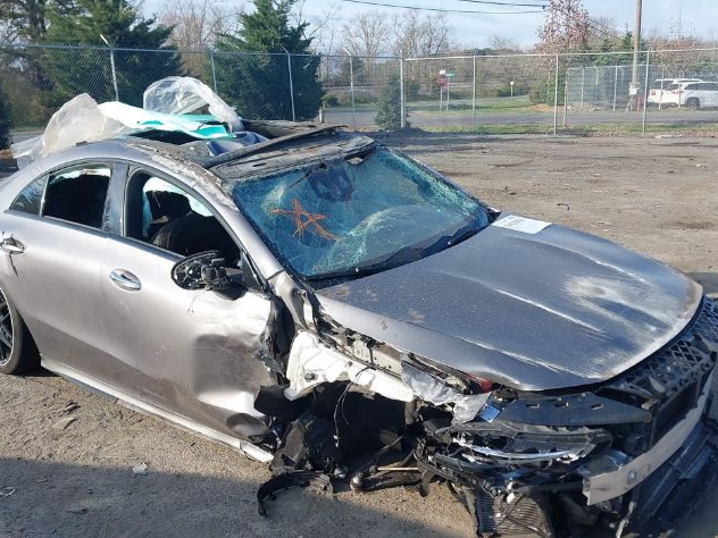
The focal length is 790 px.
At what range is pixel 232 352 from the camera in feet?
12.4

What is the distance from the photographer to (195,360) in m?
3.90

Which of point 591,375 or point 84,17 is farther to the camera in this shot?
point 84,17

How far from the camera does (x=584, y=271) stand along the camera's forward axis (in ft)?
13.3

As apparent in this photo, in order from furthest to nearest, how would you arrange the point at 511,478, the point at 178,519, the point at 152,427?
the point at 152,427, the point at 178,519, the point at 511,478

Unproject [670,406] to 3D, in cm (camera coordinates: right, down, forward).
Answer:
(128, 57, 320)

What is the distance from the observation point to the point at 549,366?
3.10 m

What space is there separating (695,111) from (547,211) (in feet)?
64.9

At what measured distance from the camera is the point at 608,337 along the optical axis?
334 cm

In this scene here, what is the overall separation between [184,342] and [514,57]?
2385 cm

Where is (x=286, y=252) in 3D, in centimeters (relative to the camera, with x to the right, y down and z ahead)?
(-35, -8, 383)

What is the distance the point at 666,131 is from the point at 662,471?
924 inches

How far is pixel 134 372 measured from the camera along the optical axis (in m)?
4.27

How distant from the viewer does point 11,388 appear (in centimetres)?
518

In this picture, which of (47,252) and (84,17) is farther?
(84,17)

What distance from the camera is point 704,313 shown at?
391 cm

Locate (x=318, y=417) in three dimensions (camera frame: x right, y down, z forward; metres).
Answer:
(-0.19, 0.70, 3.67)

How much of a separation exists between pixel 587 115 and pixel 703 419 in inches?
976

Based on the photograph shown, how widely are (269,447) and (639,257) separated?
2351 millimetres

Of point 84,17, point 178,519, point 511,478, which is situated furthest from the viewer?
point 84,17

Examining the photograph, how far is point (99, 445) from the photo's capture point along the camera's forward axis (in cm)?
437

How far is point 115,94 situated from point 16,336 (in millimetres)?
14539

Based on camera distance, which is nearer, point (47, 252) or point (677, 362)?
point (677, 362)
